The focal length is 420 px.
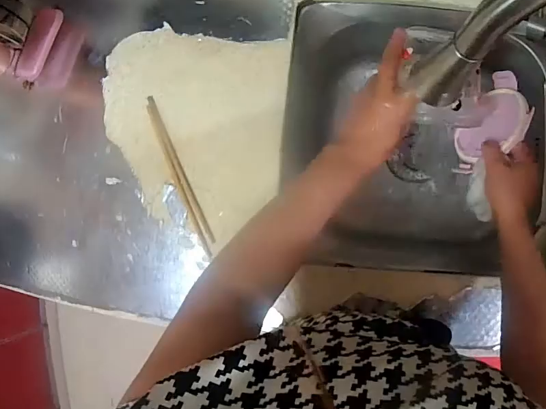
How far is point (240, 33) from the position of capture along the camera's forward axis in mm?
576

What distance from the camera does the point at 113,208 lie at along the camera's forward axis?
0.627m

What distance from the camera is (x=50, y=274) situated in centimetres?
66.4

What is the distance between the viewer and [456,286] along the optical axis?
1.661 ft

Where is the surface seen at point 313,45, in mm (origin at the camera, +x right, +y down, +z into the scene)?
(52, -227, 569)

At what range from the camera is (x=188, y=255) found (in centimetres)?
59.4

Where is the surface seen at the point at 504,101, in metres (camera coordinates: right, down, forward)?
(0.307, -0.142, 0.495)

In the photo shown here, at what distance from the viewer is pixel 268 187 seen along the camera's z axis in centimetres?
57.0

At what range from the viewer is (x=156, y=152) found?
60.4cm

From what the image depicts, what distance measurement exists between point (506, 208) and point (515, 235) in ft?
0.108

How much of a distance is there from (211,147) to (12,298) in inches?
48.09

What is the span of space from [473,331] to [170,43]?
603 millimetres

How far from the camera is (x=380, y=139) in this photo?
41.6cm

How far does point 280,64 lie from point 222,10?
0.437 feet

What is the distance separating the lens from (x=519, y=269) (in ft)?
1.280

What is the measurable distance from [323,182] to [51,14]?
23.88 inches

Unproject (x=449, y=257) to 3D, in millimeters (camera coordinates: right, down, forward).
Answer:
(295, 91, 663)
